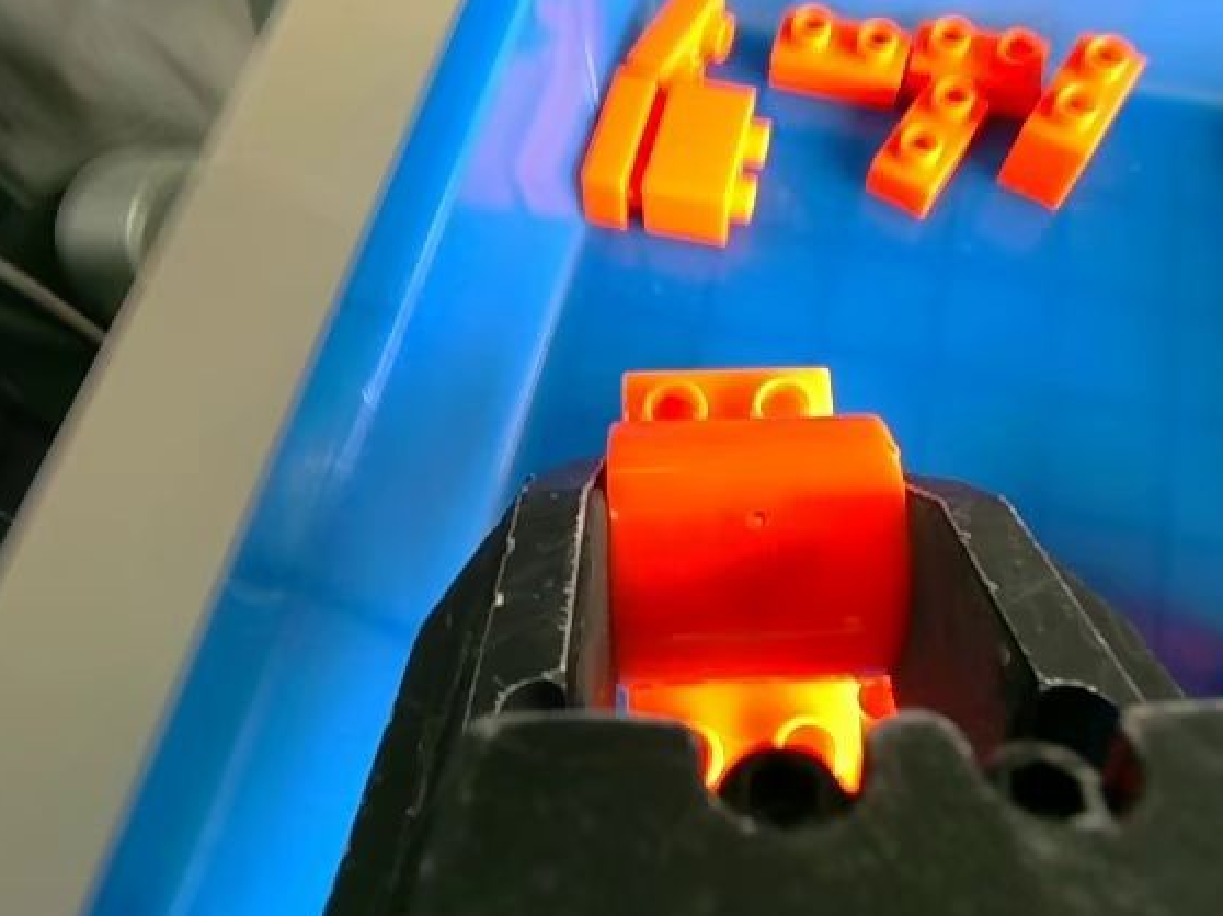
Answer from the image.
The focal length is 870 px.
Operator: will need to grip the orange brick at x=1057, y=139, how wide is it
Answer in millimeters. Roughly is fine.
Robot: 14
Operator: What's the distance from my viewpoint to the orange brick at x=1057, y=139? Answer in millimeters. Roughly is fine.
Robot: 176
